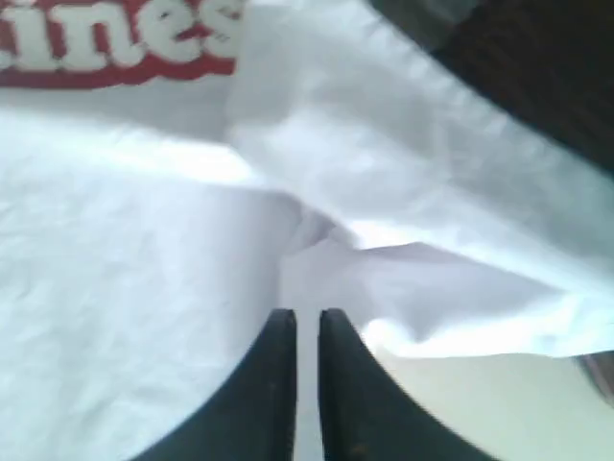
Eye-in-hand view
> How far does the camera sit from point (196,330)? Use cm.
I'd say 26.5 centimeters.
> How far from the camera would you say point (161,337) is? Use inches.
That's 10.3 inches.
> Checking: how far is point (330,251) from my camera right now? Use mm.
I'd say 279 millimeters.
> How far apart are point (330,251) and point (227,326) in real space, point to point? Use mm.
~73 millimeters
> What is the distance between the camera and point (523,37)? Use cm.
The depth is 21.5 centimeters.
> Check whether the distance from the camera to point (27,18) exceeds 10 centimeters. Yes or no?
Yes.
